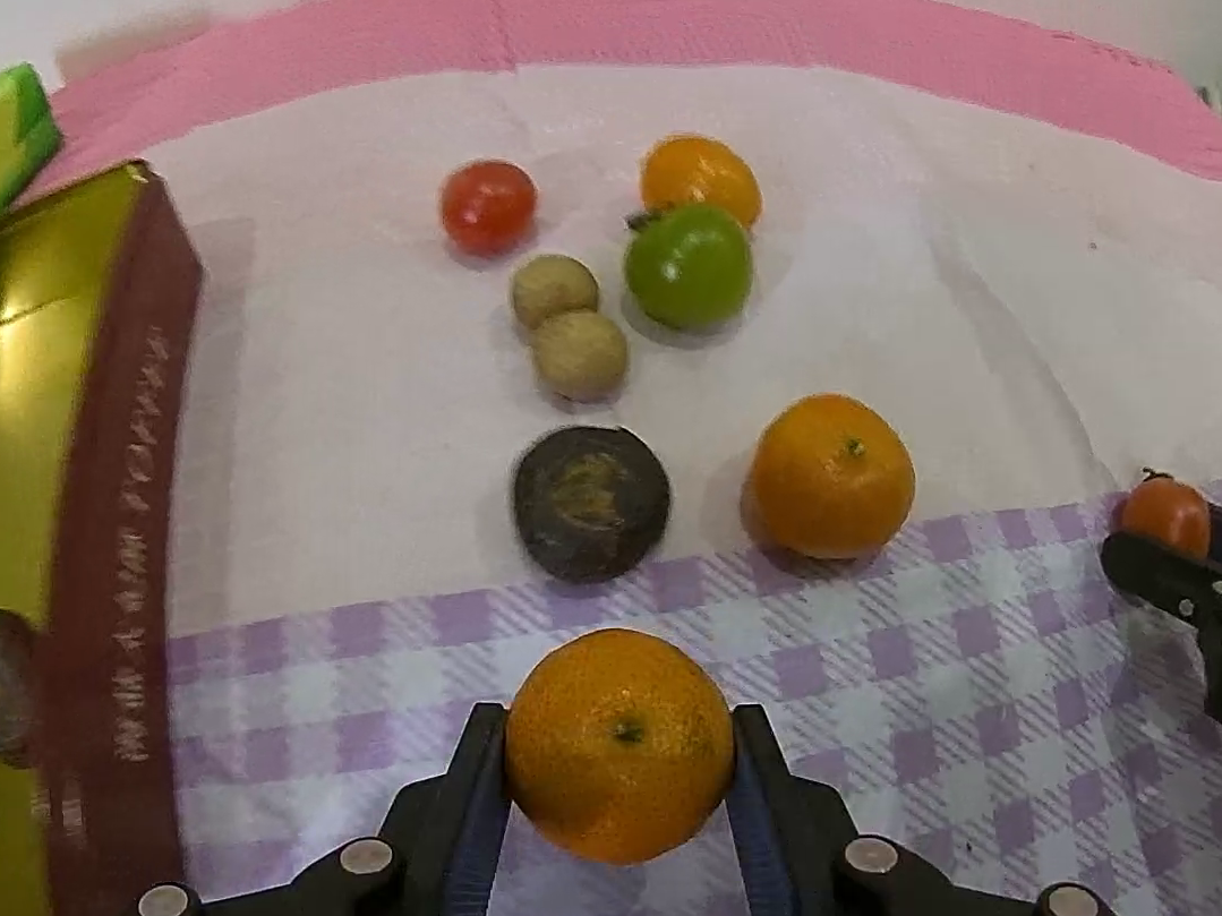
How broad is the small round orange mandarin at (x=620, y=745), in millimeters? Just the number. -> 36
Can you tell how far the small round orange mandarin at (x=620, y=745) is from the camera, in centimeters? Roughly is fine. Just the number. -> 10
